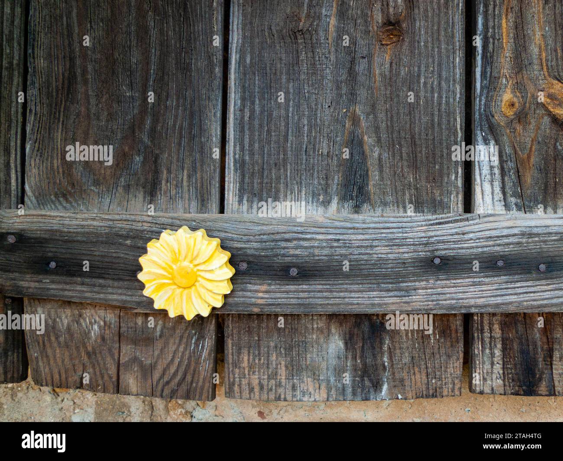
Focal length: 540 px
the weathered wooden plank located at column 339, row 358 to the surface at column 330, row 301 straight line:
49 millimetres
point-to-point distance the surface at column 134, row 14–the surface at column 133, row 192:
129 millimetres
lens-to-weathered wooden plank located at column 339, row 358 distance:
395 millimetres
